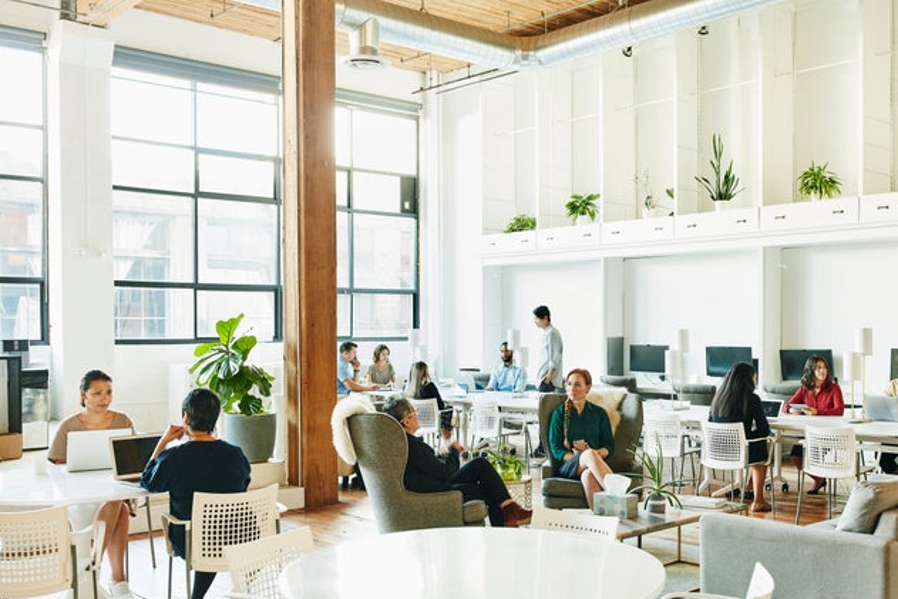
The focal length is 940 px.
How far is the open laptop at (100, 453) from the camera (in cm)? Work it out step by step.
Endpoints: (66, 439), (131, 435)
Real span ≈ 33.2 cm
Span in pixels = sqrt((131 - 66)^2 + (439 - 435)^2) = 65 px
Distance = focal length * real span / span in pixels = 940 * 33.2 / 65 = 480.1 cm
